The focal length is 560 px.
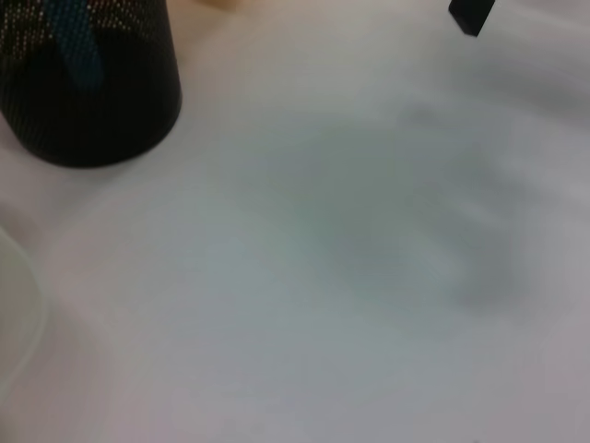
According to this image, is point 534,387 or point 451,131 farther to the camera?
point 451,131

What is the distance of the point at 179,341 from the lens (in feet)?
0.708

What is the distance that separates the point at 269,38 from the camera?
0.295 metres

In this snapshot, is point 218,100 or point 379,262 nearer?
point 379,262

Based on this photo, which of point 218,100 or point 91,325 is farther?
point 218,100

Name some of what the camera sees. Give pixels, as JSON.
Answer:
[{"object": "black mesh pen holder", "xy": [88, 92]}]

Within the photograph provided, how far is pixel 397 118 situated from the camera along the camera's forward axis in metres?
0.274

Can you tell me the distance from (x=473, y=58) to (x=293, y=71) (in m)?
0.095

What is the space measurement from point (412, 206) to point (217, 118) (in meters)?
0.100

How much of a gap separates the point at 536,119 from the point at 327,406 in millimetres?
175

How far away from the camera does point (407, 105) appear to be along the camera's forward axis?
0.278 m

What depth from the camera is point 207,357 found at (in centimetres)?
21.4

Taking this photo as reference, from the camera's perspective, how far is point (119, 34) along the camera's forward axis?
0.654ft

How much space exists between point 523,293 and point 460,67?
124 mm

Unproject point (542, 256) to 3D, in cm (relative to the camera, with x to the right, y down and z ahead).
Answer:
(10.8, 1.4, 24.2)

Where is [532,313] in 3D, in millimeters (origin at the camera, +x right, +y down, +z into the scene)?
(98, 36, 228)

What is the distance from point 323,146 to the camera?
0.264 m

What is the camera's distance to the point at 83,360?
8.30 inches
